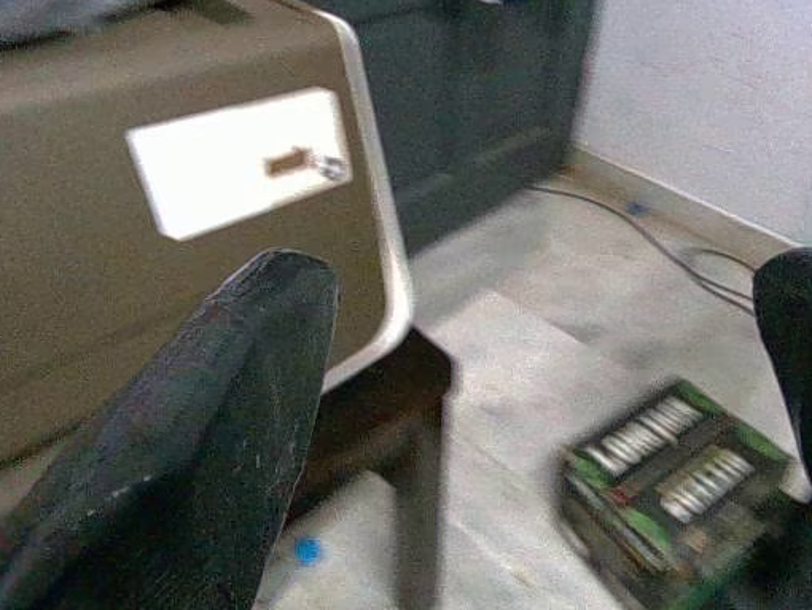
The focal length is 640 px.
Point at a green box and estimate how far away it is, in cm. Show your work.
Pixel: (667, 472)
Endpoints: (594, 566), (745, 424)
Size in pixels = sqrt((745 - 594)^2 + (566 - 424)^2) = 207 px
Actual size: about 25.8 cm
Depth = focal length * actual size / size in pixels = 640 * 25.8 / 207 = 79.8 cm
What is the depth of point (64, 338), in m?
0.288
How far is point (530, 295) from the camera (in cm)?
117.2
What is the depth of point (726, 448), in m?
0.796
